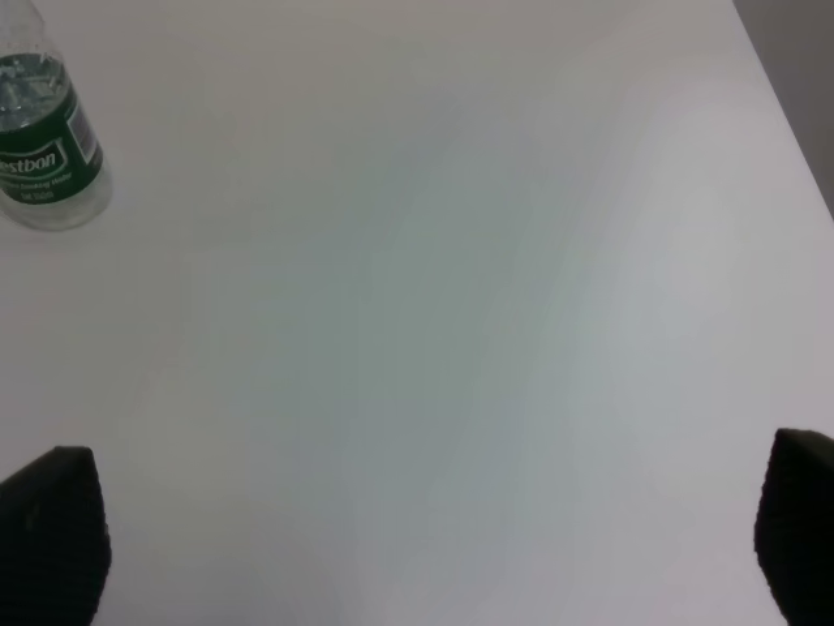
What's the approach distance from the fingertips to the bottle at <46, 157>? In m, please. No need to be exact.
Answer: 0.25 m
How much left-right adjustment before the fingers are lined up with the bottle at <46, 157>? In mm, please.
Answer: left: 166 mm
